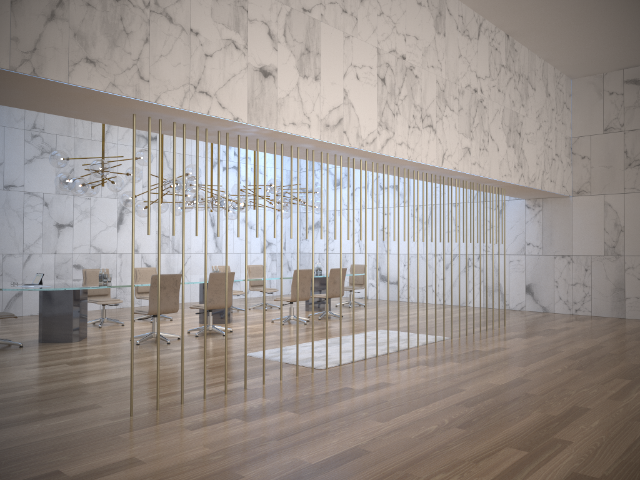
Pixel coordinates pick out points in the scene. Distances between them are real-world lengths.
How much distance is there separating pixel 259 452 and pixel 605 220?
10.0 m

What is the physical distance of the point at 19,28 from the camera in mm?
3614

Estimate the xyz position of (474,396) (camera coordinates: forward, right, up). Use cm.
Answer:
(511, 143, -144)

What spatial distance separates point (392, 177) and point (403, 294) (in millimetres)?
3119

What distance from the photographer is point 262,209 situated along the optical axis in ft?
52.2

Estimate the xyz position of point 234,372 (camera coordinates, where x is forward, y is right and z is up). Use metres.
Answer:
(6.10, -0.94, -1.45)

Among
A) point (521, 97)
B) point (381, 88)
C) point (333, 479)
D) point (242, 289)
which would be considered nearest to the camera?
point (333, 479)

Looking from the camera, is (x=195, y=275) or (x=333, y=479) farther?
(x=195, y=275)

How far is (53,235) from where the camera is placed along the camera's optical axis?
1157 centimetres

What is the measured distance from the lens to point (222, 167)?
48.8ft

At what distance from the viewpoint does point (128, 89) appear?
418 cm

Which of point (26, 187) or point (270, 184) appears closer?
point (270, 184)

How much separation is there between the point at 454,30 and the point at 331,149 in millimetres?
3153

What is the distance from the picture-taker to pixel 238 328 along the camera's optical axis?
9490 mm

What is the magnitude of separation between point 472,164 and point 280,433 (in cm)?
564

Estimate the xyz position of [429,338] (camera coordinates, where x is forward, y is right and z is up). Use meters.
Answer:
(8.39, 1.65, -1.49)

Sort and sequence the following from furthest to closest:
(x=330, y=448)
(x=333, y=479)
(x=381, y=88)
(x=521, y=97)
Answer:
(x=521, y=97) > (x=381, y=88) > (x=330, y=448) > (x=333, y=479)

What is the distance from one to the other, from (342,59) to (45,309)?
5.46 metres

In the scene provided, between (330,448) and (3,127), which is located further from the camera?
(3,127)

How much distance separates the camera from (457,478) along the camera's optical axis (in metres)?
3.28

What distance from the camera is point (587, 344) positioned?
7.96 m

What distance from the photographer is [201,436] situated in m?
4.00

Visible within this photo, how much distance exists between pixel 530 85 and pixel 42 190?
980 centimetres
